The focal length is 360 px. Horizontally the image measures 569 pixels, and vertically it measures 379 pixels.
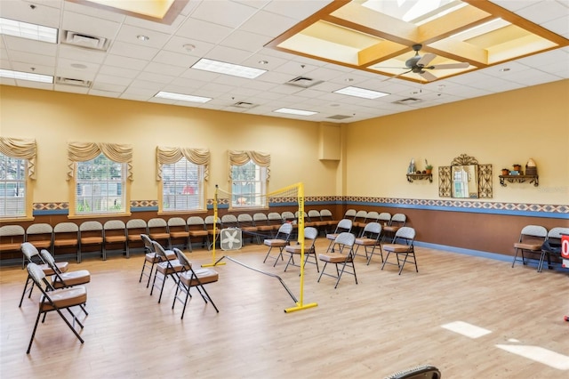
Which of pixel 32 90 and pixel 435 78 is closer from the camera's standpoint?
pixel 435 78

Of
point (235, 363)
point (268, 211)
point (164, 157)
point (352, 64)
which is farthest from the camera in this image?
point (268, 211)

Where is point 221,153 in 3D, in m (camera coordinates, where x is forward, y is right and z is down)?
(10.02, -1.74, -1.00)

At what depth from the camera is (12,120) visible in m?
7.47

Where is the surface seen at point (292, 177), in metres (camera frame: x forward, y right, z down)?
(11.28, 0.24, -0.37)

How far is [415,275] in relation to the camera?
666 cm

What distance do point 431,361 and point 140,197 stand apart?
24.5ft

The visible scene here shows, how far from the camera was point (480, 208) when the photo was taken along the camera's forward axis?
840 centimetres

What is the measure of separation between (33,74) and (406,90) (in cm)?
739

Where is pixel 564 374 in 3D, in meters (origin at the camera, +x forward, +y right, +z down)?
(3.20, 2.48, 1.64)

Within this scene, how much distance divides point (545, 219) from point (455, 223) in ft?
6.32

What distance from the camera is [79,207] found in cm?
829

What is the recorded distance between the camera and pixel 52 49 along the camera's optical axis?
5465 millimetres

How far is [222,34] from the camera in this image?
4949 millimetres

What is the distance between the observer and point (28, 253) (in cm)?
488

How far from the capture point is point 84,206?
27.4 feet

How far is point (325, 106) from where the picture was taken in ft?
30.7

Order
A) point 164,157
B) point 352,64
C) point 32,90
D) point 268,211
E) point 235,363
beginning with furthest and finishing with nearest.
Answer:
point 268,211 > point 164,157 > point 32,90 > point 352,64 > point 235,363

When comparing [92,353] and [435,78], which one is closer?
[92,353]

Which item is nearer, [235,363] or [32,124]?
[235,363]

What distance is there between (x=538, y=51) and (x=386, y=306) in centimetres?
453

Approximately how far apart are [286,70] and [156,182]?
4617 mm

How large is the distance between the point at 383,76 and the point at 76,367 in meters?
6.49
